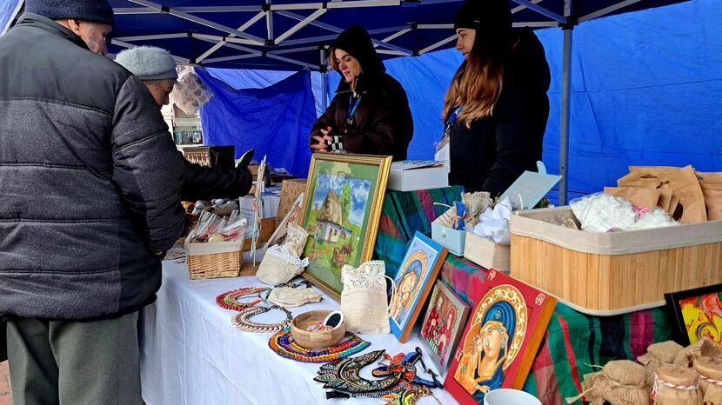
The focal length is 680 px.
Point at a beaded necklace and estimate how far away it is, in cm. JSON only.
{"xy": [315, 355], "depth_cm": 188.9}
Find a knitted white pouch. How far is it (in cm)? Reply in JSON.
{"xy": [365, 298], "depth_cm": 204.2}
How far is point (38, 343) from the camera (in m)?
2.121
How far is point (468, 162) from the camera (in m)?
2.938
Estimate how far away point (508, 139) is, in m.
2.733
